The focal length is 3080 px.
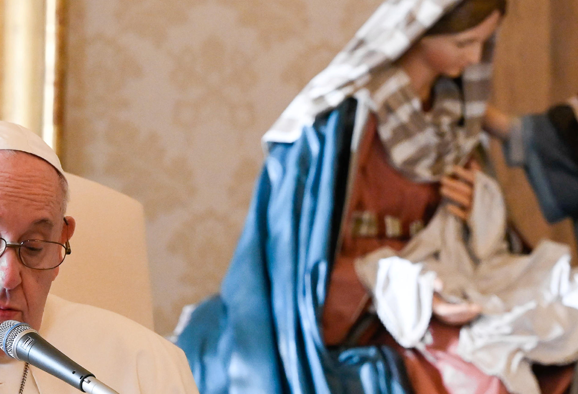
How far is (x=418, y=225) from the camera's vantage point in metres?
8.27

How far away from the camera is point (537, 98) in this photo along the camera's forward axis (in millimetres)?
9852

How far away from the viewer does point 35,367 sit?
443 centimetres

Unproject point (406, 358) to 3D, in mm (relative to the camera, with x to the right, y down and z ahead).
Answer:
(292, 401, 7626)

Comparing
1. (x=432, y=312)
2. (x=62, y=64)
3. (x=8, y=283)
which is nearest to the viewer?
(x=8, y=283)

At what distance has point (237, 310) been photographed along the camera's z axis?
7853 mm

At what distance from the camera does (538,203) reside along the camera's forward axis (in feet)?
30.7

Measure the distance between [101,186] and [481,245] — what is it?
3.06 meters

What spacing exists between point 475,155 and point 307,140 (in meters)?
0.62

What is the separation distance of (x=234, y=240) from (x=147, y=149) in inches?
15.4

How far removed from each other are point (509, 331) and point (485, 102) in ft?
3.65

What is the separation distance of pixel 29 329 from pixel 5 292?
1.81 feet

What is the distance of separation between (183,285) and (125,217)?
4.02m

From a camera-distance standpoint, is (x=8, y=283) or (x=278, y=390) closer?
(x=8, y=283)

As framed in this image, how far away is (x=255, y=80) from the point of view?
9.62 m

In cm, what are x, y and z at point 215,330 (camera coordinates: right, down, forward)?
(-19, 34, 784)

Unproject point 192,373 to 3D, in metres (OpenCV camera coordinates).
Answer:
(-0.19, 0.34, 5.97)

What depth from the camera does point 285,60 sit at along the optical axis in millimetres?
9686

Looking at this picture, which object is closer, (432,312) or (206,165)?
(432,312)

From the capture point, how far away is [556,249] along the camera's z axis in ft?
26.5

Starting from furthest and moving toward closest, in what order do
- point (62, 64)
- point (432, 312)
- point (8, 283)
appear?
point (62, 64) > point (432, 312) > point (8, 283)

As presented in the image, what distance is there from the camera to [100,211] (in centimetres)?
529

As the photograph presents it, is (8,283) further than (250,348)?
No
